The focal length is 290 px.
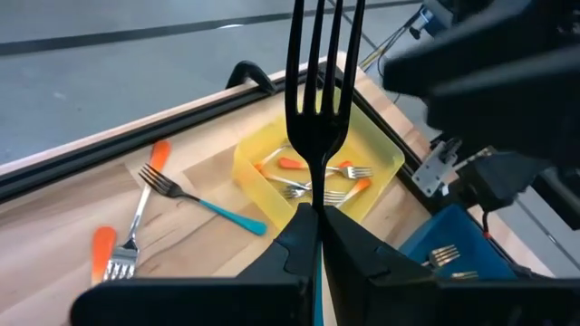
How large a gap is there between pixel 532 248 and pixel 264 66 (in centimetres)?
230.1

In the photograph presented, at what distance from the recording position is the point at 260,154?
0.45 meters

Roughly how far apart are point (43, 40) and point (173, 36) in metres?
0.61

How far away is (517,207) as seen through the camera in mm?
2312

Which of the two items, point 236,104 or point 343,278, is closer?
point 343,278

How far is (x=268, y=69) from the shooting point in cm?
192.4

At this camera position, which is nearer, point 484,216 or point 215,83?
point 484,216

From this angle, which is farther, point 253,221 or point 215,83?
point 215,83

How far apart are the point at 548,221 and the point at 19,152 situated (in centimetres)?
343.6

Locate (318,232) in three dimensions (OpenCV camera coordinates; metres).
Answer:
(0.007, 0.019, 0.083)

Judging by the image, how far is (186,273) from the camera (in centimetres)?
32.8

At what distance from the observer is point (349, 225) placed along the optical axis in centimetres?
8.6

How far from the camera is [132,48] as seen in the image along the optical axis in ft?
5.04

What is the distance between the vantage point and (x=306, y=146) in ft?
0.34

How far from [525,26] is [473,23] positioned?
20 millimetres

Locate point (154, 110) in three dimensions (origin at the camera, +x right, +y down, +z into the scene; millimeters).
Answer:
(-659, -266, 1398)

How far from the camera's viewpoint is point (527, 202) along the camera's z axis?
2.42 metres

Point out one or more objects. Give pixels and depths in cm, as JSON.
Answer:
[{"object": "tines", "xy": [319, 196], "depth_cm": 10.4}, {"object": "teal-handled fork", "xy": [213, 207], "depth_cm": 37.9}]
